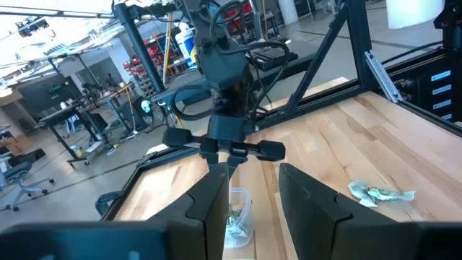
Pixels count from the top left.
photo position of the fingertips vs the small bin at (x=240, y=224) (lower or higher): higher
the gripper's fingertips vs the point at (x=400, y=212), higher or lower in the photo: higher
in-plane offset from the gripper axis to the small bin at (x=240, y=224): left 0.1 cm, then down 18.1 cm
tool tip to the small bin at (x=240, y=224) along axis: 17.0 cm
